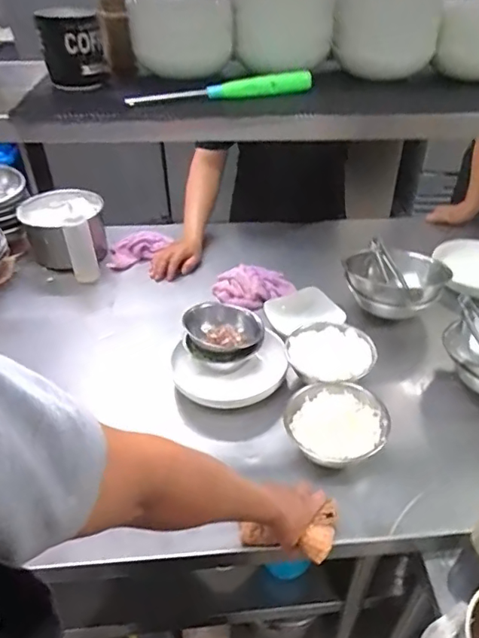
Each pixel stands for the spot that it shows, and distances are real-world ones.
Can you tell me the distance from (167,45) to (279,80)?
0.311m

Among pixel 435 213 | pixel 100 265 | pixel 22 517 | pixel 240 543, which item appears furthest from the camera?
pixel 435 213

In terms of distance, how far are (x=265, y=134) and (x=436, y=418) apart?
0.591 metres

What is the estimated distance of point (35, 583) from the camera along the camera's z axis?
0.698 feet

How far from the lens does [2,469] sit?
0.794 feet

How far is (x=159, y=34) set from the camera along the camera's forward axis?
3.131 ft

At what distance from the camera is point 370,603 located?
98.0cm

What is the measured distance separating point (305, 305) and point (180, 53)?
1.782 ft

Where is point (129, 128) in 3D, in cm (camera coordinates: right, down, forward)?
(-14.6, -25.4, 72.3)

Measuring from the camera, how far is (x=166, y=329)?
4.116 feet

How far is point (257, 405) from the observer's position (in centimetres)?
96.4

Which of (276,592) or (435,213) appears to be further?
(435,213)

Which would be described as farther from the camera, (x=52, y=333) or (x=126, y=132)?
(x=52, y=333)

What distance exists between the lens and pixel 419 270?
3.831ft

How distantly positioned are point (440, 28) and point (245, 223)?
2.785ft

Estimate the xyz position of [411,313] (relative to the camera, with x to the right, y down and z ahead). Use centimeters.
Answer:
(37.7, -1.1, 111.2)

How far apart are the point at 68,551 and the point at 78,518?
46.5 centimetres

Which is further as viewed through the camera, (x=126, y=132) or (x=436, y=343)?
(x=436, y=343)

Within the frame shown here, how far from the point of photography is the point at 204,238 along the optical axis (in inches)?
61.64

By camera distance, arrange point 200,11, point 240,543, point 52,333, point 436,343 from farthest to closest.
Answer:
point 52,333
point 436,343
point 200,11
point 240,543

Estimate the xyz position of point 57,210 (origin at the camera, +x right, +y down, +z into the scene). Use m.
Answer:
(-0.467, -0.277, 1.391)

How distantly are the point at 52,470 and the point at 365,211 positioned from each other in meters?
1.680

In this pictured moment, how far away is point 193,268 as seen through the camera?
1.346 m
